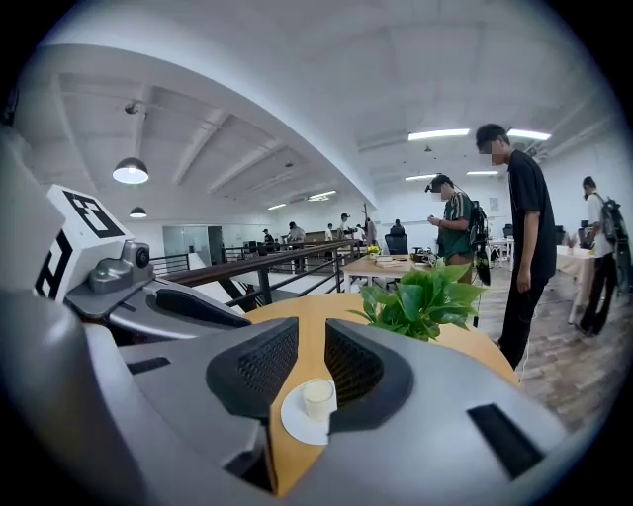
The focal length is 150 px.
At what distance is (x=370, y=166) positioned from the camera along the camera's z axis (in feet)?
15.054

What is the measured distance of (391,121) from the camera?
8.110 ft

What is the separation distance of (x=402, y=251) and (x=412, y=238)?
9.919ft

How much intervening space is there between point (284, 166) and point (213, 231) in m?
3.960

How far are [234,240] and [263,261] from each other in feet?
18.645

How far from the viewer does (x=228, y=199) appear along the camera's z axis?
5.980 m

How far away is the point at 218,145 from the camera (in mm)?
2973

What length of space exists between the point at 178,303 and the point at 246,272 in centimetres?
83.9

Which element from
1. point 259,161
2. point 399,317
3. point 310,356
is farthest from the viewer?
point 259,161

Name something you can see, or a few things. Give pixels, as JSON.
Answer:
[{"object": "white dish", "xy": [296, 424]}, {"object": "small cream cup", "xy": [317, 397]}]

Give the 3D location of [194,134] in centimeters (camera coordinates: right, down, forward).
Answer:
(-274.1, -262.9, 236.4)

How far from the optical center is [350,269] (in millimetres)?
1507

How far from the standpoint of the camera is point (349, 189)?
3160 millimetres

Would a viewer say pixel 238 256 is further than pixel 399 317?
Yes

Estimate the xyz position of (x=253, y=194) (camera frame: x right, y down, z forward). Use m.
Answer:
(-2.566, -2.353, 5.947)

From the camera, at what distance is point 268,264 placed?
103.2 cm

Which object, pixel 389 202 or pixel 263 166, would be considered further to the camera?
pixel 389 202

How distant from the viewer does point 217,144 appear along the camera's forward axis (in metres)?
2.929
